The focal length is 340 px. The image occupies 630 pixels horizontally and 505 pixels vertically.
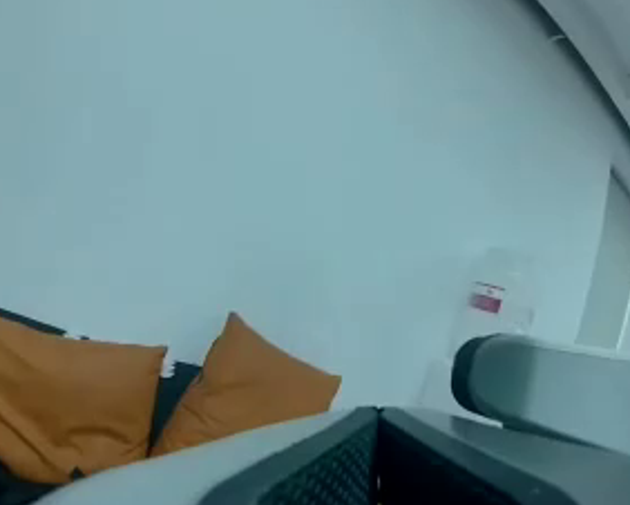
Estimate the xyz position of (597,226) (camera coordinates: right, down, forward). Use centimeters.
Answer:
(186.4, -17.1, 176.6)

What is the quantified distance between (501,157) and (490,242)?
1.326 ft

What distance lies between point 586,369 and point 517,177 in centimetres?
165.8

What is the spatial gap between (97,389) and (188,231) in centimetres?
46.3

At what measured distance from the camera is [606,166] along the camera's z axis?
70.44 inches

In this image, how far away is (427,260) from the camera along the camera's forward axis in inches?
48.85

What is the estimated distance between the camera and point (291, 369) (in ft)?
3.126

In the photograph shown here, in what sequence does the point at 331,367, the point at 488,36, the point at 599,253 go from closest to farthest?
the point at 331,367, the point at 488,36, the point at 599,253

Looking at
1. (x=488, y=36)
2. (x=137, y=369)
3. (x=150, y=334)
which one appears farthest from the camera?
(x=488, y=36)

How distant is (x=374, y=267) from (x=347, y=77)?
66.5cm

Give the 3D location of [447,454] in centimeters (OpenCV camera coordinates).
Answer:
(3.2, 5.1, 7.3)

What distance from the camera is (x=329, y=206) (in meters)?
1.084

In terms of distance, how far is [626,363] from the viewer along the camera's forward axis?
0.063m

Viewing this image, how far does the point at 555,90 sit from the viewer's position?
1505mm

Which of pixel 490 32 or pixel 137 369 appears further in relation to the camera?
pixel 490 32

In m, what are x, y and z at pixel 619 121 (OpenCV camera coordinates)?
(2.218, -0.991, 1.783)

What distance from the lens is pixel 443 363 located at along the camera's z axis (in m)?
1.231

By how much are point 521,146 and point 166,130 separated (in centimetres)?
152.1

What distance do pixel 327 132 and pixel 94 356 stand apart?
90.0cm

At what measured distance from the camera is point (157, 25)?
849 millimetres

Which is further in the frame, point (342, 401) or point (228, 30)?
point (342, 401)

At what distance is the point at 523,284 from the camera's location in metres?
1.085

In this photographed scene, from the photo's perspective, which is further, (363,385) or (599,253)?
(599,253)
